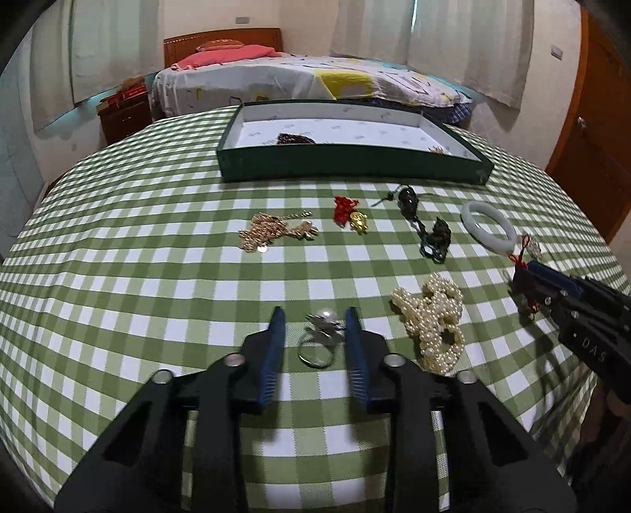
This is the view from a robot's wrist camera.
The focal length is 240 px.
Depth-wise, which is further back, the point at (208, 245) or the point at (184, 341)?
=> the point at (208, 245)
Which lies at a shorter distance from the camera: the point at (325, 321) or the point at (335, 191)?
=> the point at (325, 321)
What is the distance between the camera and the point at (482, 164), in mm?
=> about 234mm
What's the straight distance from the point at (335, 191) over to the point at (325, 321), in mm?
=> about 131mm
